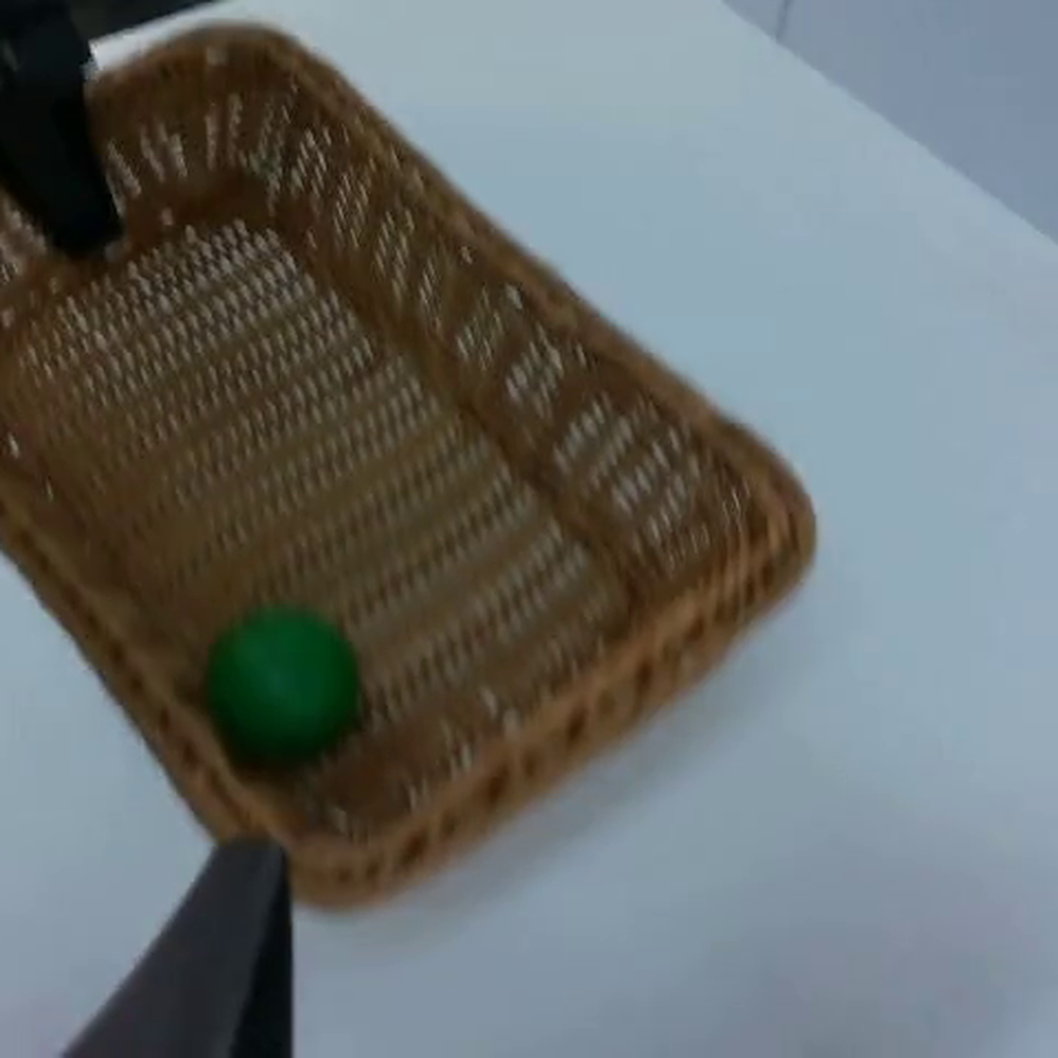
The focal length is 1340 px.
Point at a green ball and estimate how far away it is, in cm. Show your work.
Pixel: (283, 684)
Endpoints: (284, 609), (284, 768)
Span in pixels = 768 - 609 = 159 px
Real span ≈ 5.5 cm
Depth = focal length × real span / span in pixels = 1340 × 5.5 / 159 = 46.4 cm
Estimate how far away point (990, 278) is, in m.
0.689
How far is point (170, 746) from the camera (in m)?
0.397
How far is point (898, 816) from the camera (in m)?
0.507
